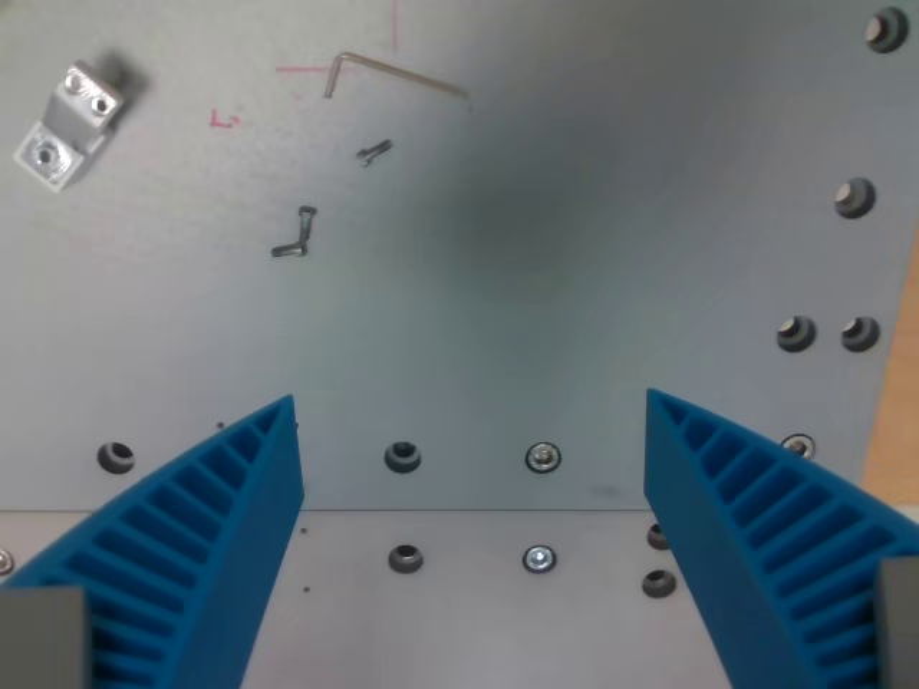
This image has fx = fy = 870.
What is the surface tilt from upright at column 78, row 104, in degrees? 80°
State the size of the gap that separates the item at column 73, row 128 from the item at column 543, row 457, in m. 0.234m
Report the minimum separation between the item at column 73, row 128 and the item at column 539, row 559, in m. 0.276m
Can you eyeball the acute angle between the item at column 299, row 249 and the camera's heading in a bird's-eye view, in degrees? 38°
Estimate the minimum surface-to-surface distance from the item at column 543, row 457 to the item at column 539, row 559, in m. 0.045m
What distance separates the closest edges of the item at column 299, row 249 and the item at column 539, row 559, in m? 0.191m
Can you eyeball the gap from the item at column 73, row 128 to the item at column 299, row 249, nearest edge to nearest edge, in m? 0.077m
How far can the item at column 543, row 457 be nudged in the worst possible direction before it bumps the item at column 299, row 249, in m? 0.145m
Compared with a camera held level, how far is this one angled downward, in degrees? 69°
